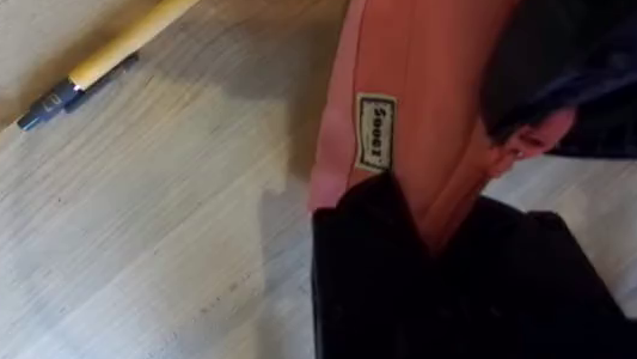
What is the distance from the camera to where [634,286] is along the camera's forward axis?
30.3 centimetres

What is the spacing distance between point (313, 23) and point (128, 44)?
0.309 feet

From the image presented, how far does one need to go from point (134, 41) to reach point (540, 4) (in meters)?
0.176

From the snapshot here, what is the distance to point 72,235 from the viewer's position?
0.224 meters

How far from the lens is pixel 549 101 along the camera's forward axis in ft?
0.374

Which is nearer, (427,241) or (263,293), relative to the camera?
(427,241)

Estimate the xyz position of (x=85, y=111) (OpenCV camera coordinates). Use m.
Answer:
(-0.117, -0.034, 0.215)

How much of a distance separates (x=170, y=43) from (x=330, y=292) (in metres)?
0.156

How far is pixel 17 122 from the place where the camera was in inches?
7.99

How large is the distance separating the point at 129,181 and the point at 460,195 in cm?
16.4

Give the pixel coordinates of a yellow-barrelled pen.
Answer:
(135, 40)

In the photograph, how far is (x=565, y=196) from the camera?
280 mm

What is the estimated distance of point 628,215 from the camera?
292mm

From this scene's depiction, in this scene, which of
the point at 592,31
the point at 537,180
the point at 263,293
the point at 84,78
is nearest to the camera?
the point at 592,31

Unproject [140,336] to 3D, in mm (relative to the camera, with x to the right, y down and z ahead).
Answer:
(-99, 87, 241)

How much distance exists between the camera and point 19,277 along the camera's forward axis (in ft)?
0.729

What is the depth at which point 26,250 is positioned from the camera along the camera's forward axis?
0.221 m

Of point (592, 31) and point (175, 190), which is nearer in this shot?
point (592, 31)
